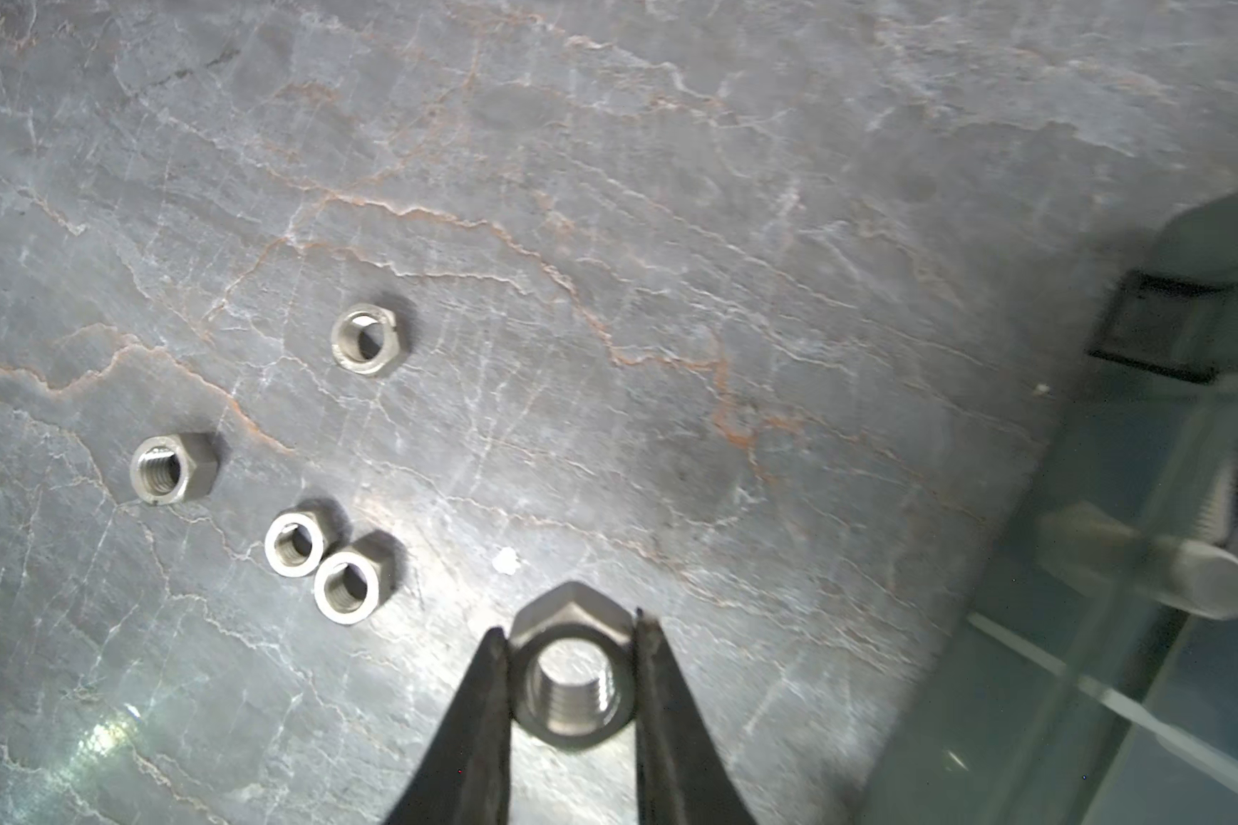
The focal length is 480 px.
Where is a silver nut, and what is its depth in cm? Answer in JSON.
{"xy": [365, 336], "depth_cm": 18.4}
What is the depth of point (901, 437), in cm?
16.7
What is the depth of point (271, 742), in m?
0.179
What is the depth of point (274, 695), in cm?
18.0
